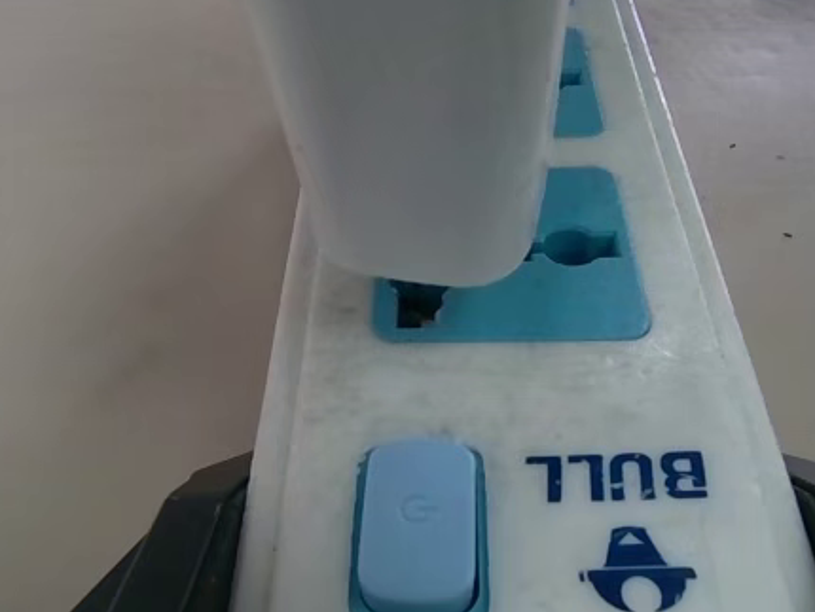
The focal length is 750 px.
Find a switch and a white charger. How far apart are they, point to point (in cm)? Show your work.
Switch: at (419, 535), depth ≈ 7.1 cm
White charger: at (408, 114), depth ≈ 6.3 cm
Difference across the image ≈ 3.7 cm
Depth difference = 7.1 - 6.3 = 0.8 cm
Distance = √(difference across the image² + depth difference²) = √(3.7² + 0.8²) = 3.8 cm
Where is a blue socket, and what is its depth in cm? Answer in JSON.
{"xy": [577, 273], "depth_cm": 9.4}
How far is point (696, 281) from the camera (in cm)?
9.4
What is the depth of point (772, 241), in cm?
14.2
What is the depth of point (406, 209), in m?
0.076
